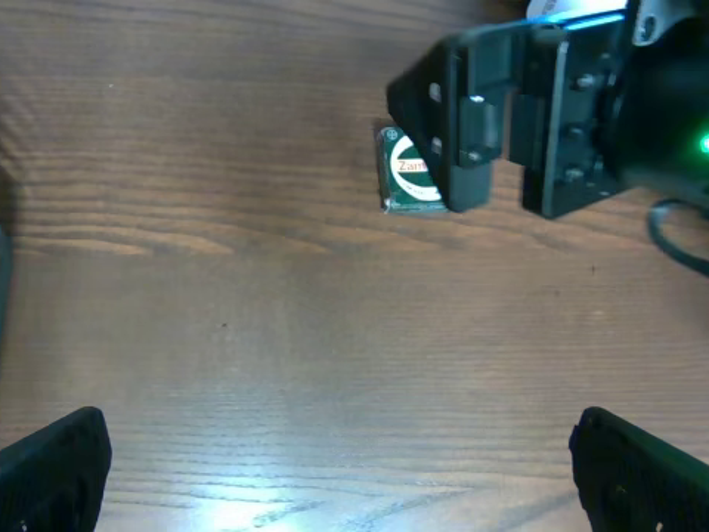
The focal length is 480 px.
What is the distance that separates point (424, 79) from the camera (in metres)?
0.195

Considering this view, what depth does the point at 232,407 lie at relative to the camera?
347 millimetres

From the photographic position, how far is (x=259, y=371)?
13.94 inches

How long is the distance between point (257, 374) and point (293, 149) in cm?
17.8

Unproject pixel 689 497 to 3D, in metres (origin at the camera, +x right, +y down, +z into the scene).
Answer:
(0.045, 0.031, 0.066)

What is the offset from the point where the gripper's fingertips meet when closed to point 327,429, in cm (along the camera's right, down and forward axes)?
(-1.6, 8.6, 25.8)

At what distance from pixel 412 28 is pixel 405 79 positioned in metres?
0.234

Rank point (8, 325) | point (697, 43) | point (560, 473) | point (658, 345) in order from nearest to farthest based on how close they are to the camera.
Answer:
1. point (697, 43)
2. point (8, 325)
3. point (560, 473)
4. point (658, 345)

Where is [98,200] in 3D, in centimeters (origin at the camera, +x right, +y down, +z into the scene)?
(-19.7, -5.1, 36.1)

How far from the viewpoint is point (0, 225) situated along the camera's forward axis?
1.143 ft

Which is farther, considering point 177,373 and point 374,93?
point 374,93

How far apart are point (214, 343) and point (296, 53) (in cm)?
24.6

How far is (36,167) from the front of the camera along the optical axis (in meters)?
0.359

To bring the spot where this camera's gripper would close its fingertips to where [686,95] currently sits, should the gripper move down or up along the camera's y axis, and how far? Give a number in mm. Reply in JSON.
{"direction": "up", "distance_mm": 86}

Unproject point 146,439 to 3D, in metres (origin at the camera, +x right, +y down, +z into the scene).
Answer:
(-0.149, 0.125, 0.337)

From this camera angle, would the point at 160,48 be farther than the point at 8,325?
Yes

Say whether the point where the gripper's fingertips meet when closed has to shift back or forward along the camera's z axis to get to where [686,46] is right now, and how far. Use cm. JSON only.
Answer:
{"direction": "forward", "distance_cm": 5.9}

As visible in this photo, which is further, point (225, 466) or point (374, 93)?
point (374, 93)

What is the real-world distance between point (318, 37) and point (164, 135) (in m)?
0.153

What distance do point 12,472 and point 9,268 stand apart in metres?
0.340

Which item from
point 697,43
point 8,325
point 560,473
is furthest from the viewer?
point 560,473

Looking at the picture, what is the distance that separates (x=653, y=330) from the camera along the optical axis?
39.7cm

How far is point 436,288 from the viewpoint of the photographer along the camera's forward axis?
1.249 ft

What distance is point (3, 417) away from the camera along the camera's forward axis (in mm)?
327

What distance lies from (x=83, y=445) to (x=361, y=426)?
0.290 m

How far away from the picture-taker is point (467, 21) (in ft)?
1.395

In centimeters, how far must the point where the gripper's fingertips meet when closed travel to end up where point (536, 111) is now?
13.2
